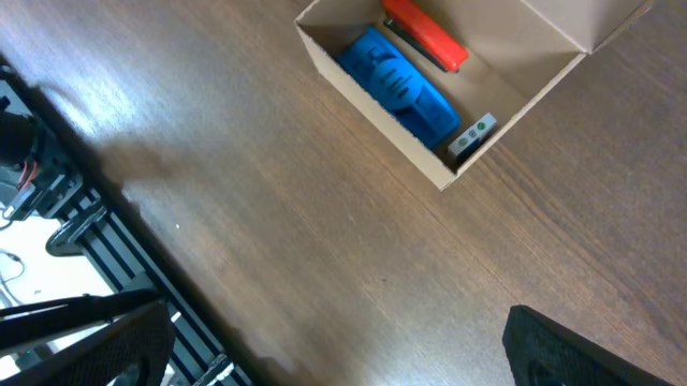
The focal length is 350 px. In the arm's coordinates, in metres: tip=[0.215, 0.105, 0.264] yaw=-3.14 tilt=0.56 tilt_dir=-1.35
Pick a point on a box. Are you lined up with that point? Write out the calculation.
Box: at (528, 38)
Where the gripper would land: (375, 255)
Offset right in the picture ≈ 0.132 m
Offset up in the picture ≈ 0.189 m
Picture right, in the arm's axes = (cos(yaw), sin(yaw)) = (cos(-3.14), sin(-3.14)) = (-1.000, -0.002)
Picture up, in the arm's axes = (-sin(yaw), cos(yaw)) = (0.002, -1.000)
Move = offset right × picture right + offset up × picture up = 0.132 × (-1.000, -0.002) + 0.189 × (0.002, -1.000) = (-0.132, -0.189) m
New position = tip + move = (0.215, 0.105) + (-0.132, -0.189) = (0.083, -0.084) m
Distance to move = √((-0.132)² + (-0.189)²) = 0.231 m
Lined up (within 0.02 m)? 0.231 ≥ 0.02, so no
